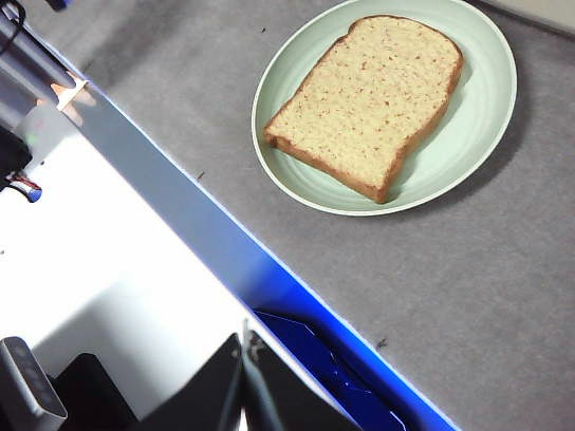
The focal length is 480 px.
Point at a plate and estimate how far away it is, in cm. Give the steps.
Pixel: (485, 120)
Edges: (253, 108), (514, 108)
Size in pixels = 514 - 253 = 261 px
True size: about 20.4 cm
Depth = focal length * true size / size in pixels = 480 * 20.4 / 261 = 37.5 cm
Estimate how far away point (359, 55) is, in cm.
38.7
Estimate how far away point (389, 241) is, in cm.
35.5
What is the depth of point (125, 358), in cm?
40.5
